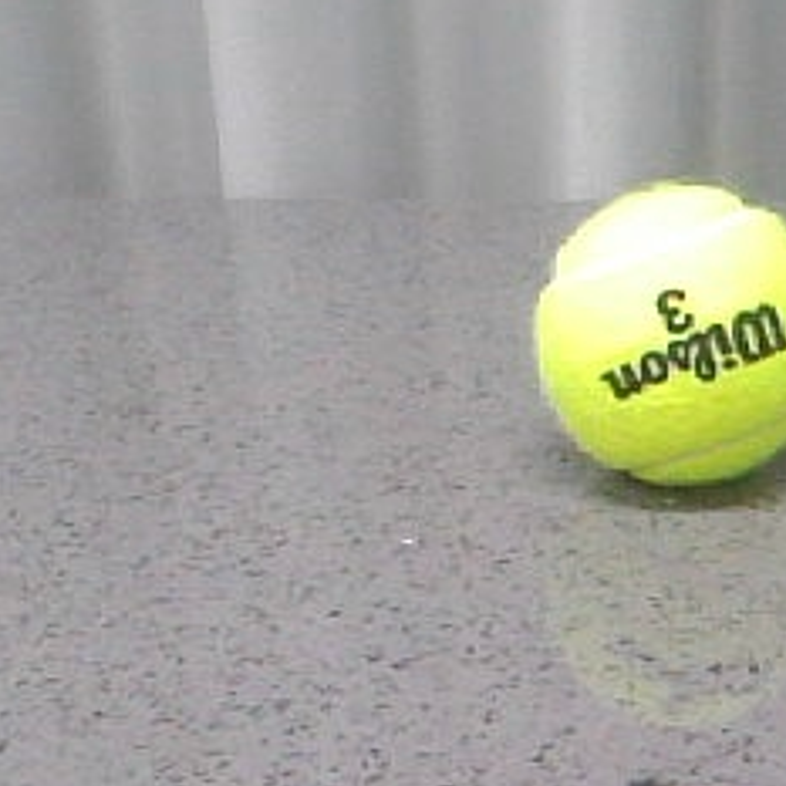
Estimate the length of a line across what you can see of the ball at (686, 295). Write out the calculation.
Physical span ≈ 6.6 cm
Opposite edges: (686, 183), (686, 484)
Span in the image = 484 − 183 = 301 px
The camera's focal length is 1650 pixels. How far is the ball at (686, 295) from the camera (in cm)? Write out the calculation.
Depth = focal length × physical span ÷ span in the image = 1650 × 6.6 ÷ 301 = 36.2 cm
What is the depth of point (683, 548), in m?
0.353
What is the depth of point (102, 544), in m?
0.357
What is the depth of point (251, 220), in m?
0.614
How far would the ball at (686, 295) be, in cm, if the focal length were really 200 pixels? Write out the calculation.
Depth = focal length × physical span ÷ span in the image = 200 × 6.6 ÷ 301 = 4.4 cm
